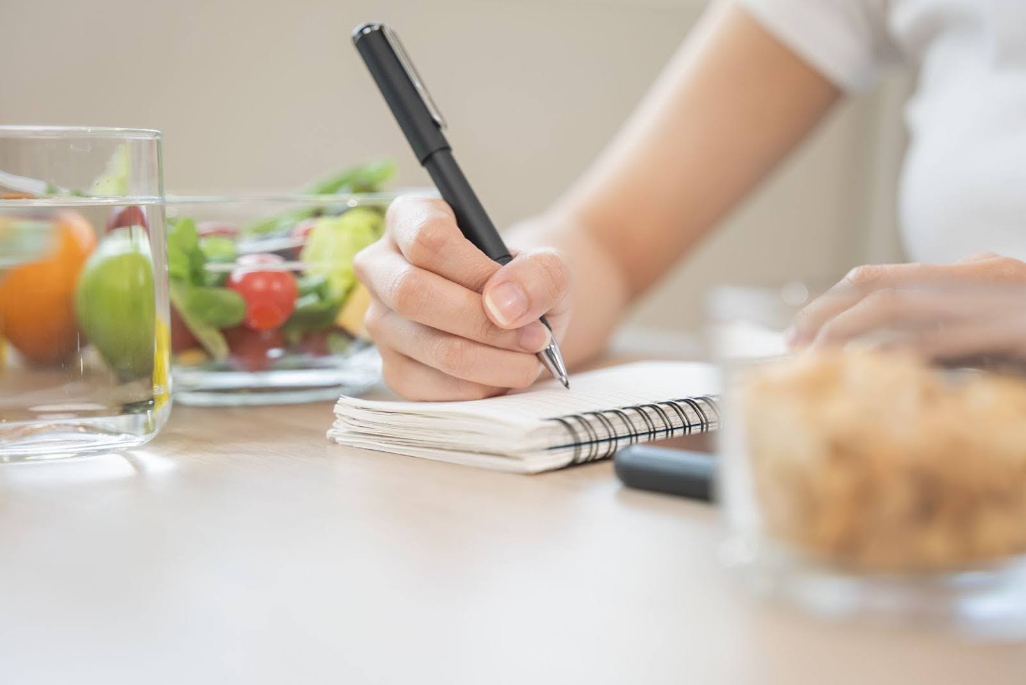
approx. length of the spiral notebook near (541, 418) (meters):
0.14
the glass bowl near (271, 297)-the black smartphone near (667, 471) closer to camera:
black smartphone
